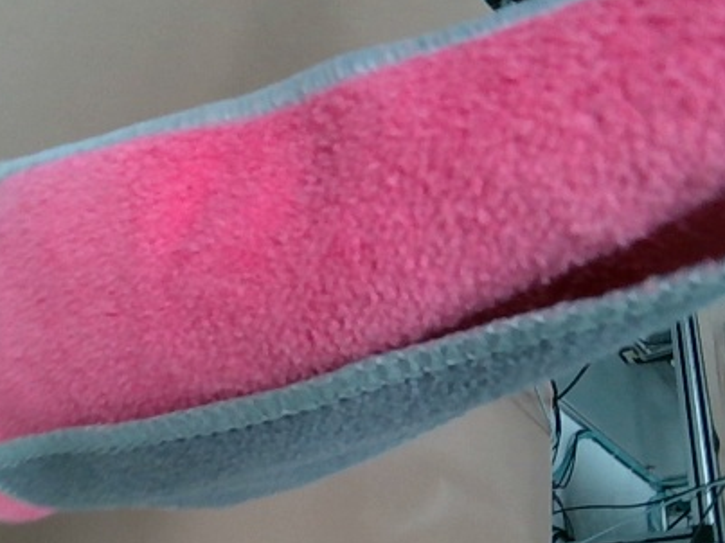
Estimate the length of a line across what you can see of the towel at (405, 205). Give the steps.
Physical span: about 6.1 cm
Edges: (358, 53), (469, 406)
Span in pixels = sqrt((469 - 358)^2 + (406 - 53)^2) = 370 px
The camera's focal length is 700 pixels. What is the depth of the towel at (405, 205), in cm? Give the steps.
Depth = focal length * physical span / span in pixels = 700 * 6.1 / 370 = 11.5 cm
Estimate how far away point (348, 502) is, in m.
0.699
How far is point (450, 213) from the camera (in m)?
0.108
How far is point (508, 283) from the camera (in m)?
0.108
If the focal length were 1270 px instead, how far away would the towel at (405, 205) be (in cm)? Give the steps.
Depth = focal length * physical span / span in pixels = 1270 * 6.1 / 370 = 20.9 cm
